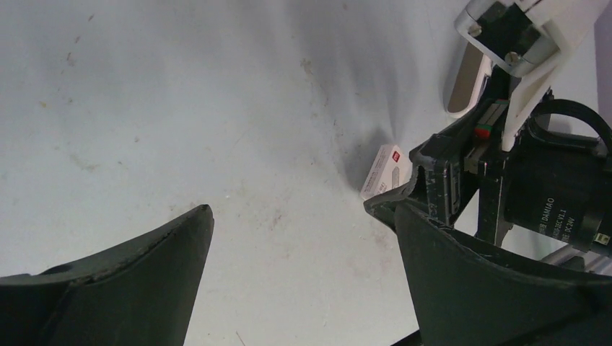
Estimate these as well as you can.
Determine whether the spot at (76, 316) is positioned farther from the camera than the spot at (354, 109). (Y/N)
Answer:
N
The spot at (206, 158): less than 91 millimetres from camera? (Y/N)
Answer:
N
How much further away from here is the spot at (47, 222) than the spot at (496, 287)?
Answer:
100 millimetres
